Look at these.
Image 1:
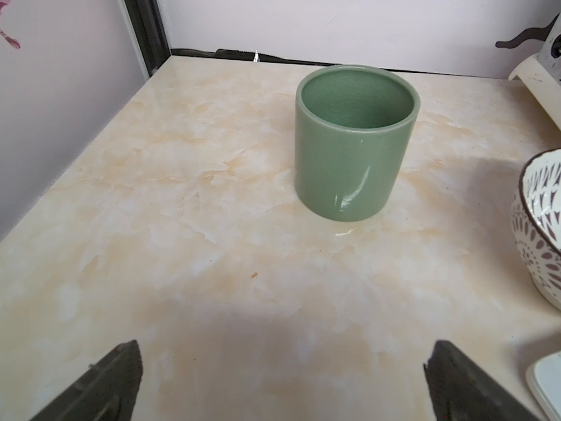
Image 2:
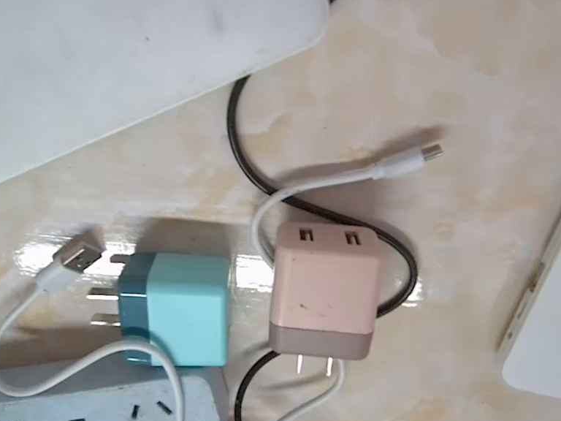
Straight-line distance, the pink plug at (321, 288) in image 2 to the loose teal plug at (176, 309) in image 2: 0.06 m.
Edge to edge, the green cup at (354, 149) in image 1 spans 0.07 m.
